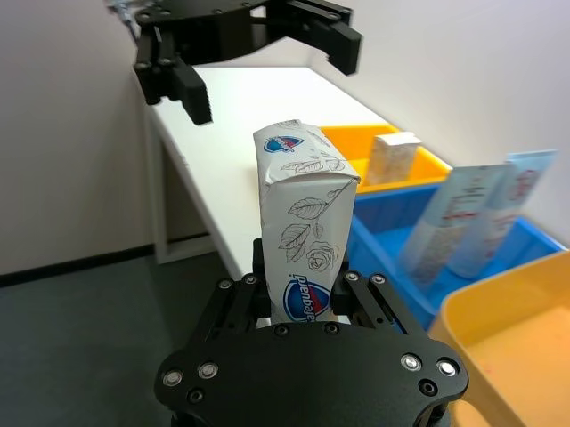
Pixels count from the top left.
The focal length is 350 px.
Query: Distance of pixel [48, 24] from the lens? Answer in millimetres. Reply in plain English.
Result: Depth: 767 millimeters.
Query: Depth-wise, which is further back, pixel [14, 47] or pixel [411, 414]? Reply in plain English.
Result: Pixel [14, 47] is deeper.
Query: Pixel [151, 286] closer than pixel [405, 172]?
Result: No.
